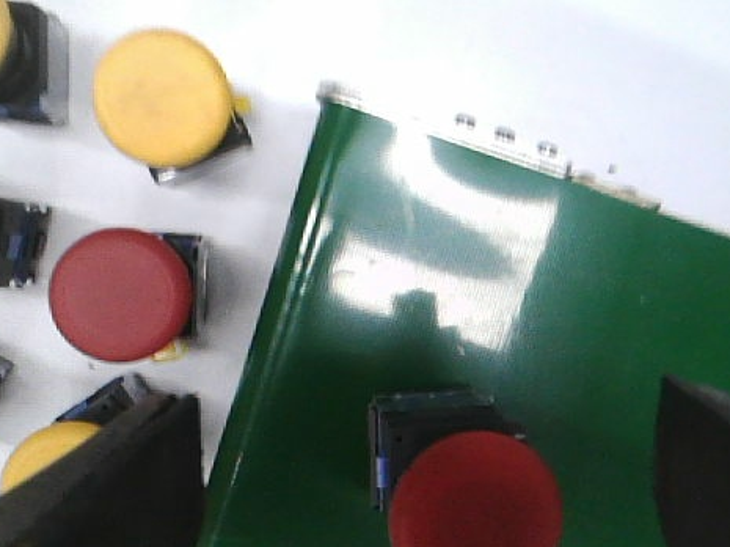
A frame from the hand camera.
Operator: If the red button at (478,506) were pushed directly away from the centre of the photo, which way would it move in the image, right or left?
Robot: right
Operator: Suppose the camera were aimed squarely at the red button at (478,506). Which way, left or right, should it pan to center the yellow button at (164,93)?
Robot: left
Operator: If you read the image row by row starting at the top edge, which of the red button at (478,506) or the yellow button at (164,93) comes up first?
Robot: the yellow button
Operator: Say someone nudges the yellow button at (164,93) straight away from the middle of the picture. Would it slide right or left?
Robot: left
